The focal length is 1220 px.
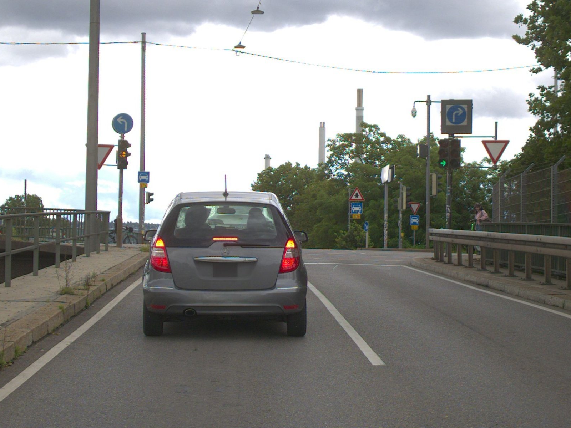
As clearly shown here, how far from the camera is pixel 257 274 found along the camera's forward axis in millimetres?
12337

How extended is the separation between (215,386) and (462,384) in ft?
6.66

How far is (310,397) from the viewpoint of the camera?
9230mm

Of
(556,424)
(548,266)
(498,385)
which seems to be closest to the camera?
(556,424)

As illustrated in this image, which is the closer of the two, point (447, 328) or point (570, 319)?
point (447, 328)

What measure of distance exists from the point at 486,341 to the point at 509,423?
15.4ft

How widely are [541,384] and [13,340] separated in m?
4.69

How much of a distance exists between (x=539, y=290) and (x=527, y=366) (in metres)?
8.38

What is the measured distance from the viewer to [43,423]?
8.04 m

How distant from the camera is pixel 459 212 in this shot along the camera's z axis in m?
74.0

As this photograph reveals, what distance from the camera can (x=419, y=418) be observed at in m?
8.35

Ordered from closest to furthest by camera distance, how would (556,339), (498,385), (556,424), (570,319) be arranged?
(556,424) < (498,385) < (556,339) < (570,319)

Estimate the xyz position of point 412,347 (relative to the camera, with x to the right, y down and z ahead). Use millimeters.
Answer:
(1271, 1340, 12316)

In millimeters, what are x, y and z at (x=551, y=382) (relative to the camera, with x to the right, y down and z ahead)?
(2218, 1396, 10202)

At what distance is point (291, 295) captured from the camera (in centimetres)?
1233

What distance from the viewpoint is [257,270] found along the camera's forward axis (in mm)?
12435

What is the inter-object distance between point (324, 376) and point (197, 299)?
2.35 meters

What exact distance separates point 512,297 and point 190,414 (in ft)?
39.0

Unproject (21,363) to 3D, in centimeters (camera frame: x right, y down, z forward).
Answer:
(-231, 131, 1069)

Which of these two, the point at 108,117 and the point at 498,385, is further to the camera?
the point at 108,117

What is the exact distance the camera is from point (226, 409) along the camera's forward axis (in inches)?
337

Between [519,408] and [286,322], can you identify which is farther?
[286,322]

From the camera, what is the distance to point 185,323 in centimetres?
1272
